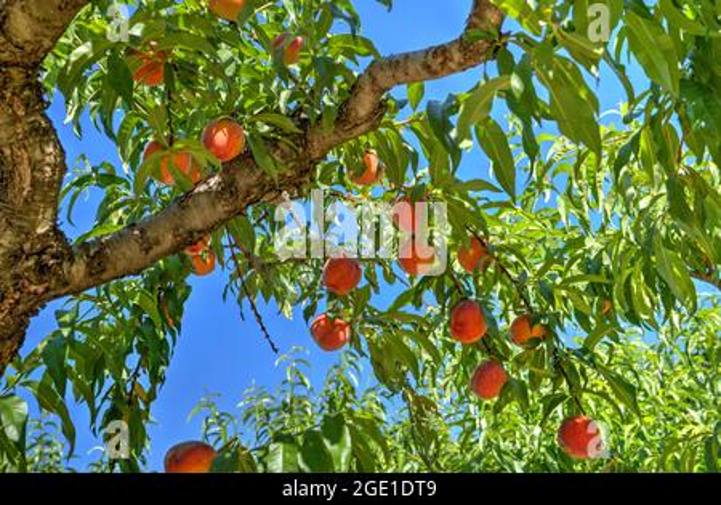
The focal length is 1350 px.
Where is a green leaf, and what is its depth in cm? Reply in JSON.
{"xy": [571, 100], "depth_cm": 139.5}
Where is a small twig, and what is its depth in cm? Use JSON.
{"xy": [250, 298], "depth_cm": 199.8}
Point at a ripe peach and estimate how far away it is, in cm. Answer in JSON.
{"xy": [177, 161], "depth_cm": 183.1}
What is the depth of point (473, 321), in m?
1.92
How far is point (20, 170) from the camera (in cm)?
167.2
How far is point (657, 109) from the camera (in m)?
1.65
